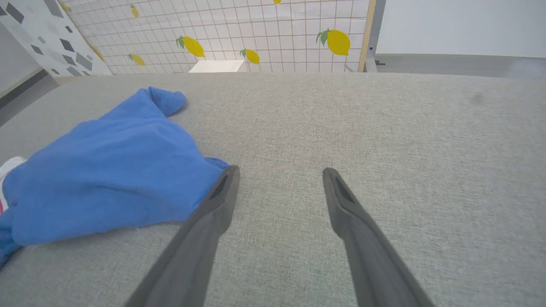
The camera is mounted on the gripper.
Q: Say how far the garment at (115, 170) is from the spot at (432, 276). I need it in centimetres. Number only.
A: 24.8
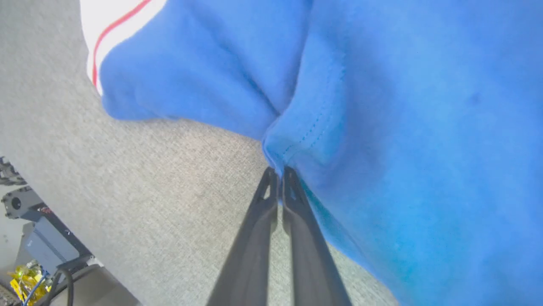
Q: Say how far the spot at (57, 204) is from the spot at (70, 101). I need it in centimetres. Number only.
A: 7.7
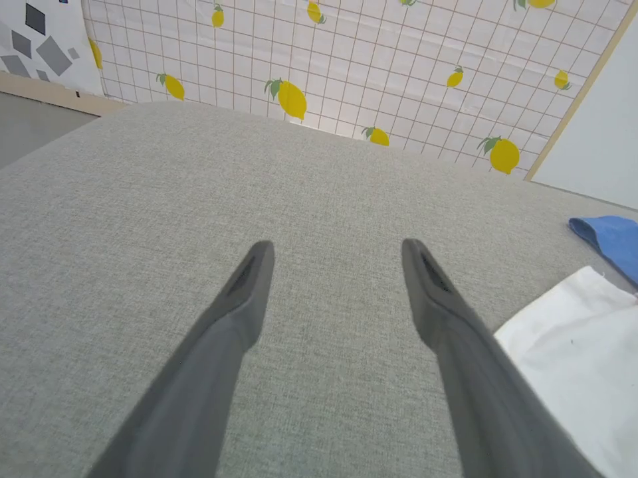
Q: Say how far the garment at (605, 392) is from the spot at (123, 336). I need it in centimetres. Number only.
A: 25.3
